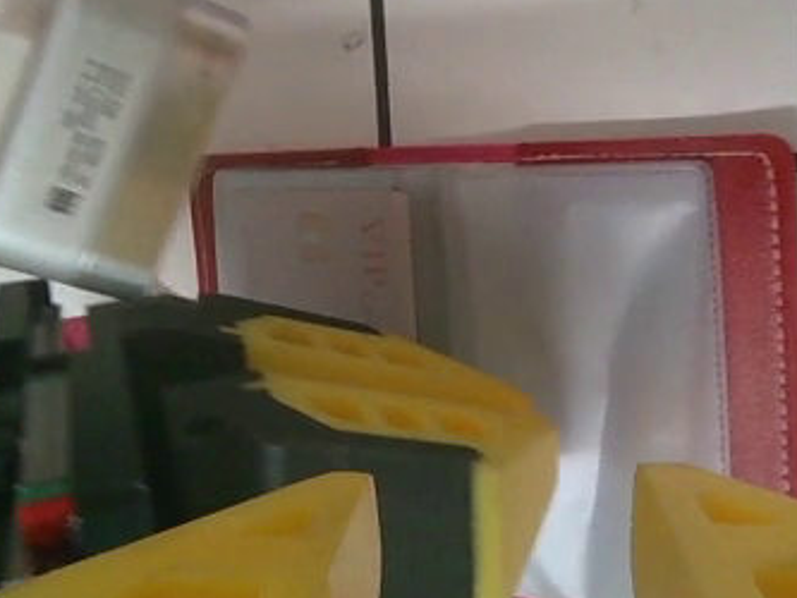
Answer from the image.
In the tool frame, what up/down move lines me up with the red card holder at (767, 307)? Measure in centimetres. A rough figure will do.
down: 3
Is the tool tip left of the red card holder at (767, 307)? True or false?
True
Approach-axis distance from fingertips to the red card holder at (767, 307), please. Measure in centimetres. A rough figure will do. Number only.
8
